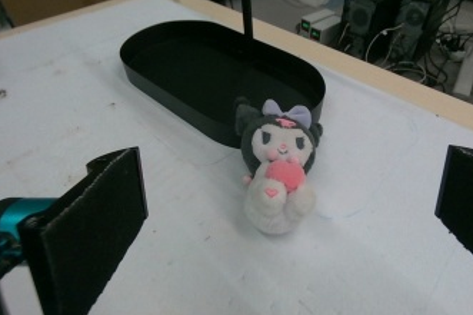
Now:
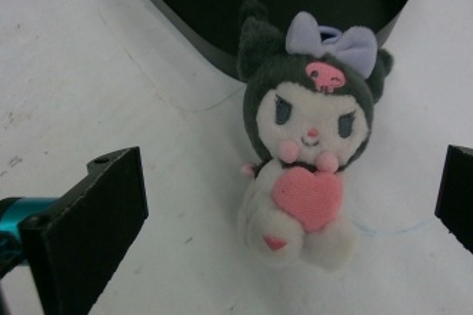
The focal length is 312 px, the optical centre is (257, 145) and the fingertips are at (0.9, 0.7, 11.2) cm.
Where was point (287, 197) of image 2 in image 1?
[274, 171]
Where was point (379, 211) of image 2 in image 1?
[331, 207]
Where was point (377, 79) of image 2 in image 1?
[315, 132]
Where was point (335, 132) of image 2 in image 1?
[295, 145]
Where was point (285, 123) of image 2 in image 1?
[267, 143]
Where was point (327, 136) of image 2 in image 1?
[291, 147]
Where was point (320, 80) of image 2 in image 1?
[283, 124]
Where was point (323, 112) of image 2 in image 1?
[287, 136]
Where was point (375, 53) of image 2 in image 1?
[310, 116]
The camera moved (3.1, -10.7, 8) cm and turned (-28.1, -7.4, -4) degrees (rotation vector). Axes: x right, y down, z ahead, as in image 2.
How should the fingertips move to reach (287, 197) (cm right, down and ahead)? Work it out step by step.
Same point in image 1: (274, 171)
Lens distortion: small
Without the rotation = (274, 171) rotated by (28.1, 7.4, 4) degrees = (323, 12)
Disparity in y = 12 - 197 = -185 px
Pixels from centre = 12 - 145 = -133 px
Depth = (focal length * move down - pixels from centre * move ahead) / disparity = (312 * (-10.7) - (-133) * 8) / (-185) = (-3338.4 - (-1064)) / (-185) = -2274.4 / (-185) = 12.3 cm
Right of the camera = (x - centre x) * depth / focal length = (287 - 257) * 12.3 / 312 = 1.2 cm
Down from the camera = (y - centre y) * depth / focal length = (197 - 145) * 12.3 / 312 = 2.1 cm
Offset = (right, down, depth) - fingertips = (1.2, 2.1, 12.3) - (0.9, 0.7, 11.2) = (0.3, 1.4, 1.1) cm
Would the fingertips close on that exact spot? maybe
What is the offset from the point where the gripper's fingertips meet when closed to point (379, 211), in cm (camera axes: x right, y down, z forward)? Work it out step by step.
Same point in image 1: (331, 207)
Lens distortion: small
Without the rotation = (331, 207) rotated by (28.1, 7.4, 4) degrees = (379, 57)
Disparity in y = 57 - 211 = -154 px
Pixels from centre = 57 - 145 = -88 px
Depth = (focal length * move down - pixels from centre * move ahead) / disparity = (312 * (-10.7) - (-88) * 8) / (-154) = (-3338.4 - (-704)) / (-154) = -2634.4 / (-154) = 17.1 cm
Right of the camera = (x - centre x) * depth / focal length = (379 - 257) * 17.1 / 312 = 6.7 cm
Down from the camera = (y - centre y) * depth / focal length = (211 - 145) * 17.1 / 312 = 3.6 cm
Offset = (right, down, depth) - fingertips = (6.7, 3.6, 17.1) - (0.9, 0.7, 11.2) = (5.8, 2.9, 5.9) cm
Would the fingertips close on that exact spot? no
